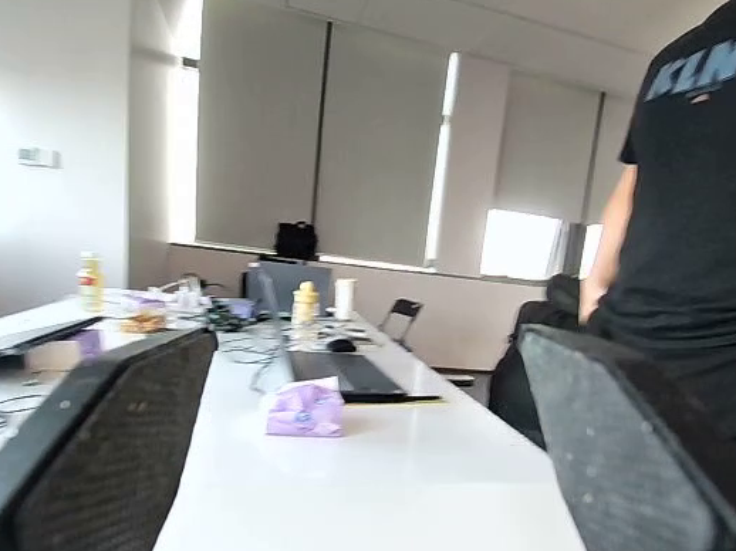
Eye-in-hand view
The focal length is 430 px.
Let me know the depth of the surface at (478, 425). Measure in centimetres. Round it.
78 centimetres from the camera.
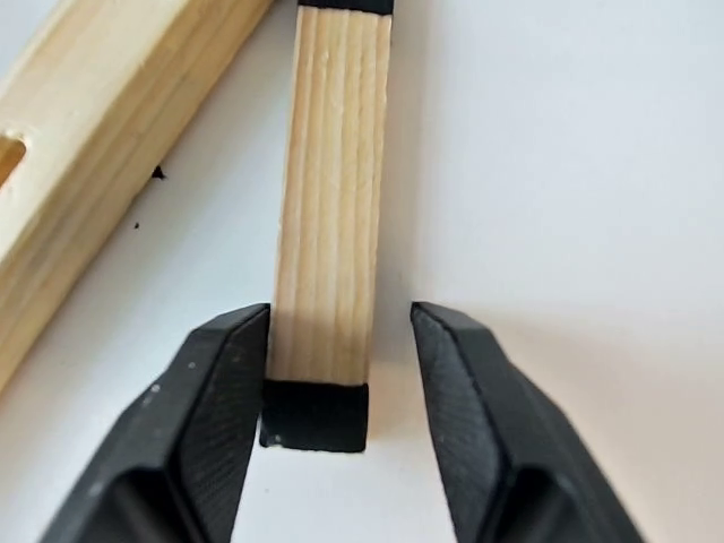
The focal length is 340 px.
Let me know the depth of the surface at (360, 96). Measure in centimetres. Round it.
10 centimetres from the camera.
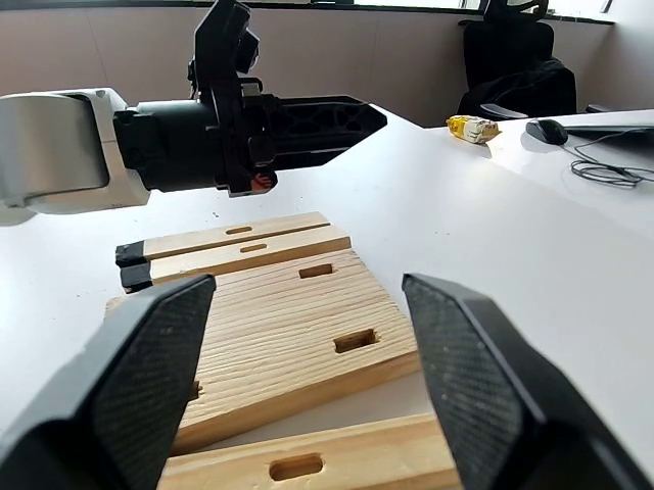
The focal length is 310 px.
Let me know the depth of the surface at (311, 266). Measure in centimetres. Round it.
31 centimetres from the camera.
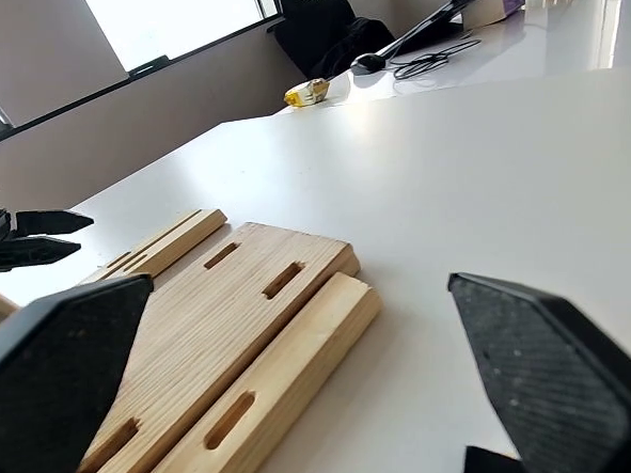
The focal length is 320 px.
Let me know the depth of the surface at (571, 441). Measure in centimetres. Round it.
5 centimetres from the camera.
